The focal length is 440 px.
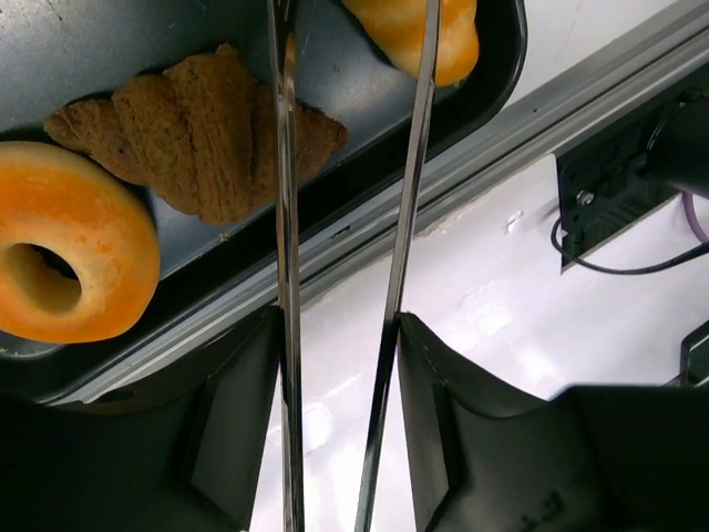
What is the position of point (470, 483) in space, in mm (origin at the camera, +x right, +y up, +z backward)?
(16, -30, -61)

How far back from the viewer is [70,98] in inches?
7.05

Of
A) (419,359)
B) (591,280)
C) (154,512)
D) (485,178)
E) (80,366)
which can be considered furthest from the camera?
(591,280)

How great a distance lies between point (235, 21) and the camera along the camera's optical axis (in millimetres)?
186

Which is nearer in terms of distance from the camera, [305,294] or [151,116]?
[151,116]

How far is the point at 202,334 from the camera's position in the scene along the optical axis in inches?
10.68

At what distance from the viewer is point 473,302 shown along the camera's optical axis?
0.35 meters

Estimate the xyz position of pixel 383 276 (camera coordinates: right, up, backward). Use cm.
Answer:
(2.0, -0.4, -29.3)

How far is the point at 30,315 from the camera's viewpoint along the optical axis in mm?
186

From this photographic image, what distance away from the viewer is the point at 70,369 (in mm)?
229

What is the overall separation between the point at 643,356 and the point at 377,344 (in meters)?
0.43

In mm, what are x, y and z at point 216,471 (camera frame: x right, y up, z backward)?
(-27, -40, -86)

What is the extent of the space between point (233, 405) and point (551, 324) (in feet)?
1.28

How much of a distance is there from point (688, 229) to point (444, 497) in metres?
0.48

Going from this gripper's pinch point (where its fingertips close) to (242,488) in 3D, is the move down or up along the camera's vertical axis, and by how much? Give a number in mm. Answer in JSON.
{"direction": "down", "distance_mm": 36}

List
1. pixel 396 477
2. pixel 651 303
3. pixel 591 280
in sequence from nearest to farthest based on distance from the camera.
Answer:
pixel 591 280 < pixel 396 477 < pixel 651 303

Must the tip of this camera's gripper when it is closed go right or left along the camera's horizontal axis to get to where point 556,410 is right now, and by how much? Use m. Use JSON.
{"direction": "right", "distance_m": 0.024}

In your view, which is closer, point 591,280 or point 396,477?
point 591,280

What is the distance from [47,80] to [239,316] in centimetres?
15.6

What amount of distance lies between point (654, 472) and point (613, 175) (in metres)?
0.35

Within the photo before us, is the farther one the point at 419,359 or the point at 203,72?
the point at 203,72

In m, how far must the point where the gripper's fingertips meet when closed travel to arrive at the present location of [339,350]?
0.17

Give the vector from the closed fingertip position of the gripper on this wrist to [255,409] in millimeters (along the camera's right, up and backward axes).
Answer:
(-21, -21, 33)

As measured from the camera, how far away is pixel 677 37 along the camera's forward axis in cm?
30.0

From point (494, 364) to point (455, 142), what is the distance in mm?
250

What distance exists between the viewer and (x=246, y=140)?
17.1cm

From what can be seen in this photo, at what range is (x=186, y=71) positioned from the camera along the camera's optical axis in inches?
6.50
